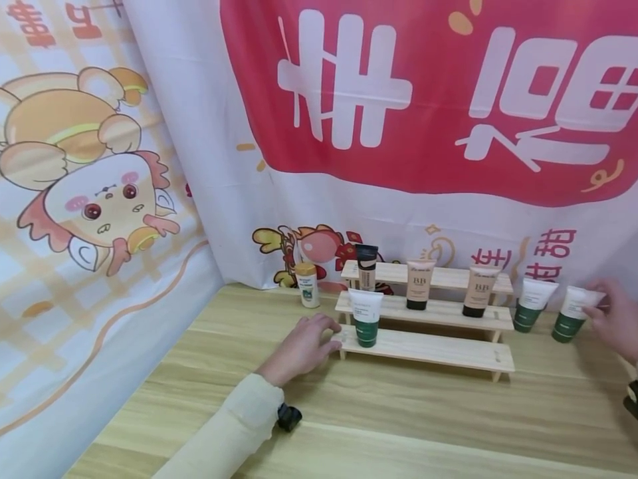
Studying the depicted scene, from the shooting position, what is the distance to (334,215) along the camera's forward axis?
62.5cm

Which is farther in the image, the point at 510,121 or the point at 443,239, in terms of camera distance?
the point at 443,239

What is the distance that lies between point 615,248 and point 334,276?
1.706 feet

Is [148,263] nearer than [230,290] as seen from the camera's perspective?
Yes

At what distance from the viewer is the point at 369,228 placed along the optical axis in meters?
0.607

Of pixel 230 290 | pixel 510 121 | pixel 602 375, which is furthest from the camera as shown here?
pixel 230 290

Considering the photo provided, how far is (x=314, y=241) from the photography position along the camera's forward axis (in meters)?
0.649

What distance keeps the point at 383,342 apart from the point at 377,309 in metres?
0.112

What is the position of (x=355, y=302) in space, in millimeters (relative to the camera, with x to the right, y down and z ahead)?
(56, 108, 488)

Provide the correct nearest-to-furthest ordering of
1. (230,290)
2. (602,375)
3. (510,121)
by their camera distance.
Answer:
(510,121), (602,375), (230,290)

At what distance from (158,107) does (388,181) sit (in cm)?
39.8

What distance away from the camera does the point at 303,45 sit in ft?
1.452

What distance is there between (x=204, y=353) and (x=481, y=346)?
0.494 metres

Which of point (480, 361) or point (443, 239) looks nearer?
point (480, 361)

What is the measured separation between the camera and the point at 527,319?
0.550 metres

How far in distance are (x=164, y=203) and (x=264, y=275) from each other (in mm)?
262

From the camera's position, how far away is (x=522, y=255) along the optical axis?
0.547 metres

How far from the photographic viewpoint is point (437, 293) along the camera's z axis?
63.0cm

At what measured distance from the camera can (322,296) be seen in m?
0.696

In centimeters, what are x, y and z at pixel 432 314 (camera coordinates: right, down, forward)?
(20.0, 14.7, 54.2)

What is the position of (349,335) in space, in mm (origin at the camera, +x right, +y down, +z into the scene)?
(55, 188, 558)

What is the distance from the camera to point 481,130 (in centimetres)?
44.7

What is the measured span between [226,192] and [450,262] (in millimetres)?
464
